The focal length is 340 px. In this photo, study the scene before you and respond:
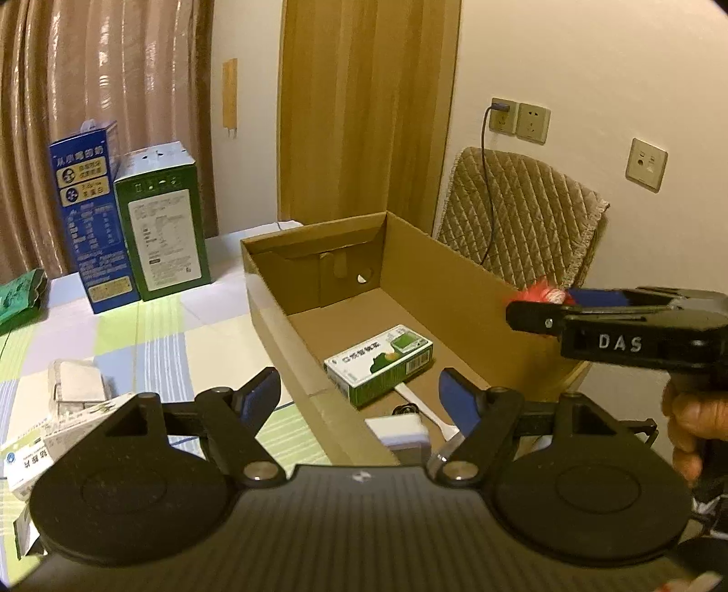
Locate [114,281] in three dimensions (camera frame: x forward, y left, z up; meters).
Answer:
(0.423, 0.379, 0.014)

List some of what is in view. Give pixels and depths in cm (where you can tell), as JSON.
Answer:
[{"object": "white charger", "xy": [401, 431]}, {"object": "green-and-white carton", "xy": [380, 364], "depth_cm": 35.0}, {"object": "checked tablecloth", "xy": [150, 337], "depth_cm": 40.2}]

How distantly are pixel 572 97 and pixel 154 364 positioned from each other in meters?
0.91

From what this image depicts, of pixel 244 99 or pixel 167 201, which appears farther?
pixel 244 99

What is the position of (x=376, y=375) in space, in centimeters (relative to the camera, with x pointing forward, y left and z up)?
(33.7, -1.6, -8.6)

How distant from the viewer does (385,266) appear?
0.51m

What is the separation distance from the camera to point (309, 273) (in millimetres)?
447

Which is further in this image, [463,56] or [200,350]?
[463,56]

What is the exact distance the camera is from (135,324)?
417mm

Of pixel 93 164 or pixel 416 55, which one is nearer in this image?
pixel 93 164

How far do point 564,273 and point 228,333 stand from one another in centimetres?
64.6

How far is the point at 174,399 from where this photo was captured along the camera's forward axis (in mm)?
328

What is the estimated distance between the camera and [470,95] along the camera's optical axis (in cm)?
77.2

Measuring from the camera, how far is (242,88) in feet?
2.50

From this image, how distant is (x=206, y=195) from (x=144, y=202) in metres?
1.04

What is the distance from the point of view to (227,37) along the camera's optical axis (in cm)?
81.0

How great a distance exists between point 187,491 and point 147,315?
48.3 cm

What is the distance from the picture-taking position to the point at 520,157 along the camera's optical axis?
0.68m
